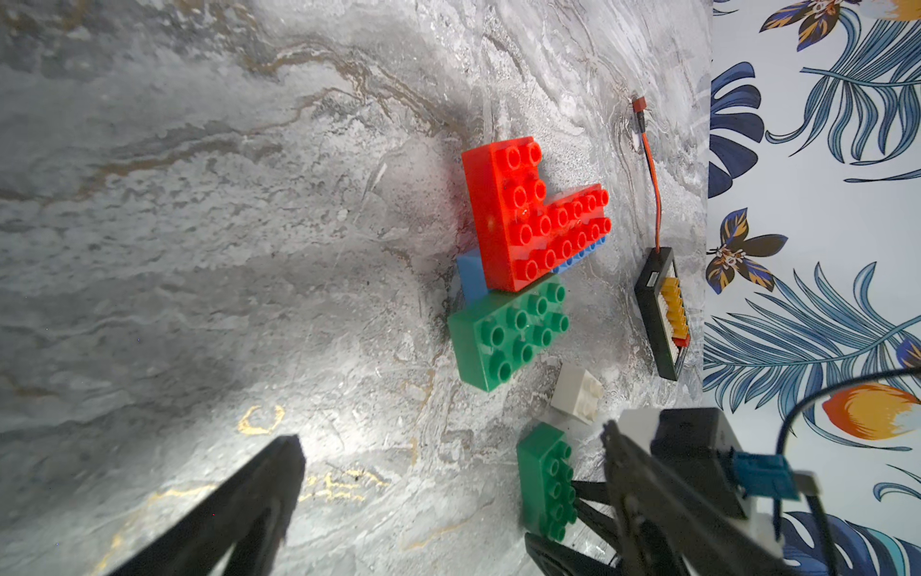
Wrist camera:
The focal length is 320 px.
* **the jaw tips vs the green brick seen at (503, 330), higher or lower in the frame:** lower
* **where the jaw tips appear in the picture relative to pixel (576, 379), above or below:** below
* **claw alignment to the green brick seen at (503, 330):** 0.8in right, then 0.2in up
